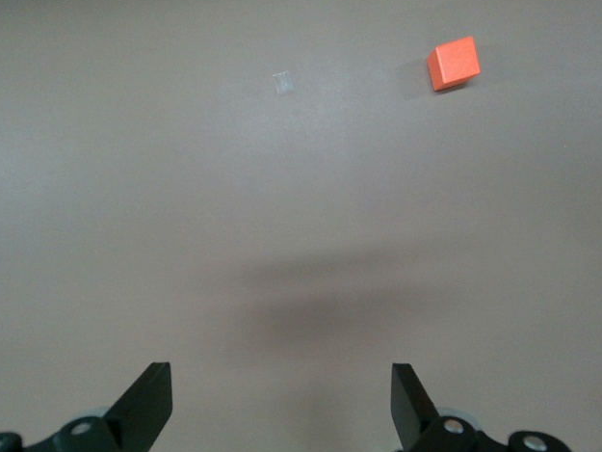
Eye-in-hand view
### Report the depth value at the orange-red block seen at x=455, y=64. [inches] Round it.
That's 19 inches.

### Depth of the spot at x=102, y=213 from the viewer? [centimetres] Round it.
60 centimetres from the camera.

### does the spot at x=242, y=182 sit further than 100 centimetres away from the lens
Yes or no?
no

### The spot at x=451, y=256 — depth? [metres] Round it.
Close to 0.57 metres.

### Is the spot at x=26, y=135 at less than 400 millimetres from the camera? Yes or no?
no

